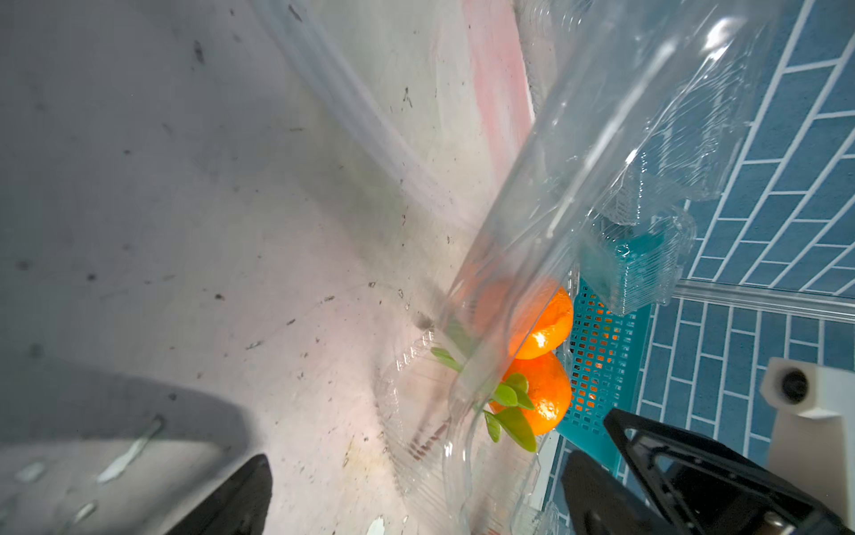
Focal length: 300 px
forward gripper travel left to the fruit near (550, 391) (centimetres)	7.2
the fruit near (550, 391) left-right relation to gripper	right
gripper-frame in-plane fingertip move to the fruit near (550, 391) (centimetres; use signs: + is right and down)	(8.0, 4.8)
